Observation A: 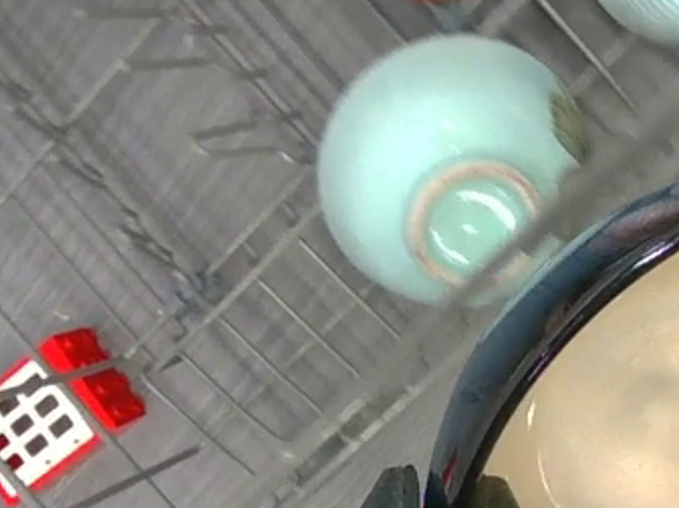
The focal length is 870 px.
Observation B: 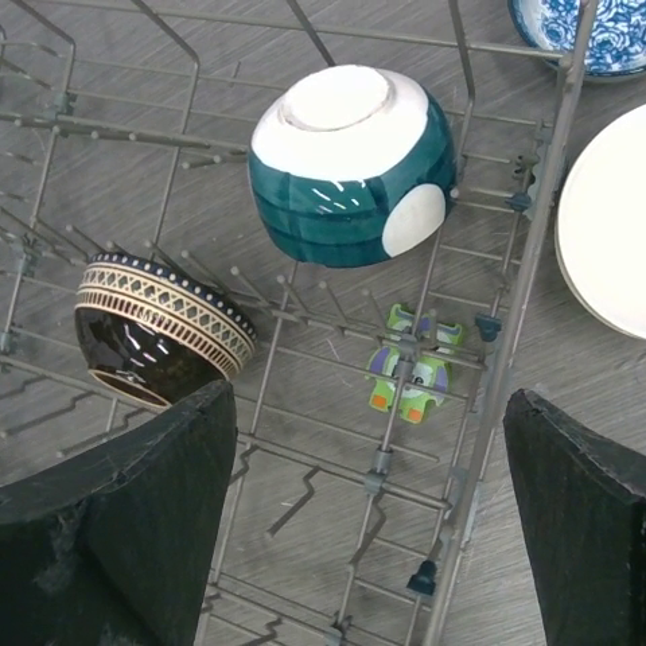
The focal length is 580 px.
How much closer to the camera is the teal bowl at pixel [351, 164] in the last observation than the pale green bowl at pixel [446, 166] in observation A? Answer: 7 centimetres.
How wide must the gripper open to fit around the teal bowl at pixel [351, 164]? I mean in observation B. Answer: About 10 centimetres.
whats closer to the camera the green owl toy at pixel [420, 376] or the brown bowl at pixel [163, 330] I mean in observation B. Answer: The brown bowl.
